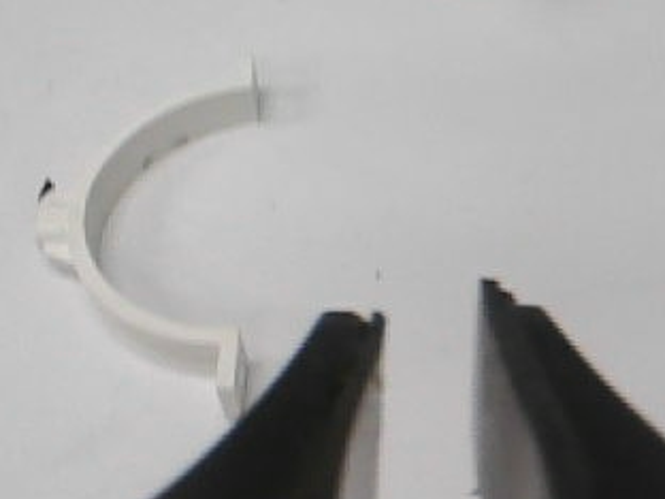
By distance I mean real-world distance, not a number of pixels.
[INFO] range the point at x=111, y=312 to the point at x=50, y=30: 16.7cm
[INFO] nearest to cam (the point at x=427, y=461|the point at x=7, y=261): the point at x=427, y=461
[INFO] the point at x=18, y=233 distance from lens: 39.8cm
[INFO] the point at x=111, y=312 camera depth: 35.9cm
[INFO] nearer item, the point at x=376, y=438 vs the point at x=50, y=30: the point at x=376, y=438
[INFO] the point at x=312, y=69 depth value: 43.7cm
